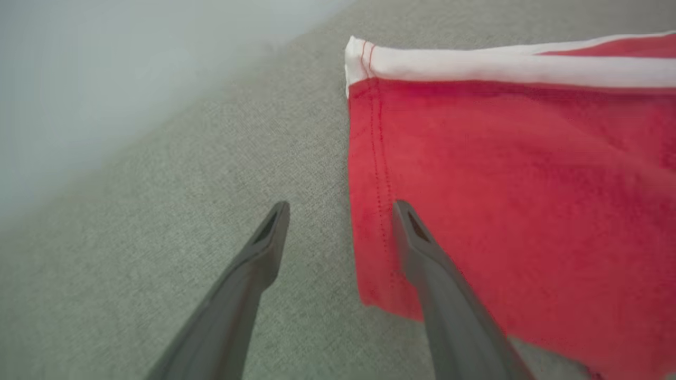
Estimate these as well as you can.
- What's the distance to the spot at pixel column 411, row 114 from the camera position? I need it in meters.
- From the viewpoint of this photo, the spot at pixel column 411, row 114 is 0.156 m away.
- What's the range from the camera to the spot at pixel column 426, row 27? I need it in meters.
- From where the picture was taken, the spot at pixel column 426, row 27 is about 0.205 m away.
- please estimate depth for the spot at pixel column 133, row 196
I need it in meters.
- In camera coordinates, the spot at pixel column 133, row 196 has a depth of 0.159 m.
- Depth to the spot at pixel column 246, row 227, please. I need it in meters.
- The spot at pixel column 246, row 227 sits 0.140 m from the camera.
